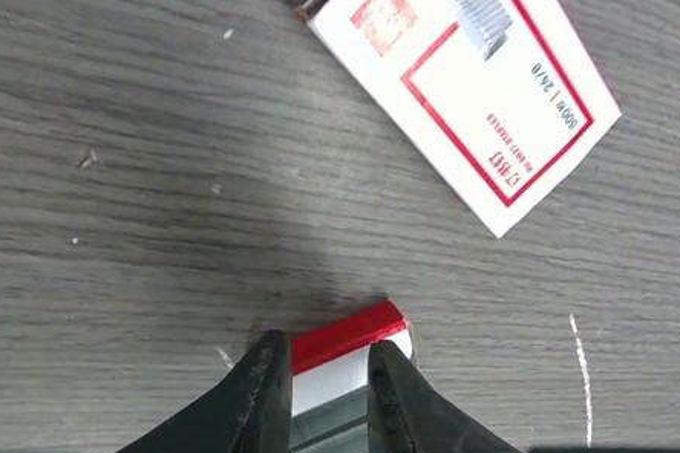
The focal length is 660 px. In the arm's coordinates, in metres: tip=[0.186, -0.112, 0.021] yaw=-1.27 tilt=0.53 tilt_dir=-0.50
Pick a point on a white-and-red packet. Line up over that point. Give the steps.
White-and-red packet: pixel (437, 14)
Spot straight below the gripper: (304, 321)
Error right in the image ≈ 0.021 m
Error up in the image ≈ 0.071 m
Image right, in the arm's axes = (cos(yaw), sin(yaw)) = (cos(-1.27), sin(-1.27)) = (0.296, -0.955)
Image up, in the arm's axes = (-sin(yaw), cos(yaw)) = (0.955, 0.296)
Move = error right × image right + error up × image up = 0.021 × (0.296, -0.955) + 0.071 × (0.955, 0.296) = (0.074, 0.001) m
Target = tip + move = (0.186, -0.112) + (0.074, 0.001) = (0.260, -0.111) m
Length of the move = √(0.074² + 0.001²) = 0.074 m
Already lined up (within 0.02 m)? 0.074 ≥ 0.02, so no
